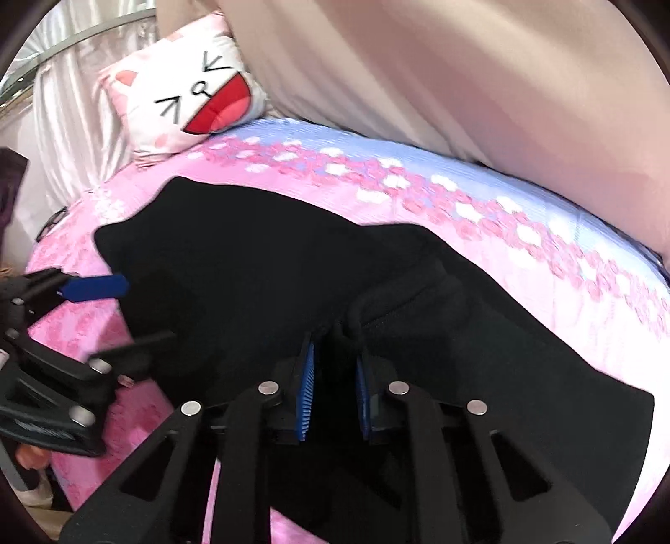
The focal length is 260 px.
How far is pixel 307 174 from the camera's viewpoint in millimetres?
347

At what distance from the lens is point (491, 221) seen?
269 millimetres

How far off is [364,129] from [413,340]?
428mm

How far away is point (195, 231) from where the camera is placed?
228 millimetres

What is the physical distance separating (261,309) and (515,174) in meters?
0.41

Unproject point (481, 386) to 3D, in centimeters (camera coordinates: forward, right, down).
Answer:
(12.3, 8.8, 6.8)

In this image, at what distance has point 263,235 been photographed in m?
0.21

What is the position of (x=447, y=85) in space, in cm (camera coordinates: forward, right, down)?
(25.5, 15.5, -25.2)

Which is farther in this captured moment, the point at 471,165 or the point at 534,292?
the point at 471,165

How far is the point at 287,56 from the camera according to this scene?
0.36 meters

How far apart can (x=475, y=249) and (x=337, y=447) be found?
0.731 feet

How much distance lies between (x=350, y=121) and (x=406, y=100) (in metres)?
0.14

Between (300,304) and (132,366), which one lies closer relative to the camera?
(132,366)

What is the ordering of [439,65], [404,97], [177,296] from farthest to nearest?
[404,97], [439,65], [177,296]

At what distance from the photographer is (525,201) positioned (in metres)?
0.30

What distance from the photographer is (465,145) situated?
1.104 ft

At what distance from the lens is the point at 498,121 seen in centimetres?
24.8

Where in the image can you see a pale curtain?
(71, 126)
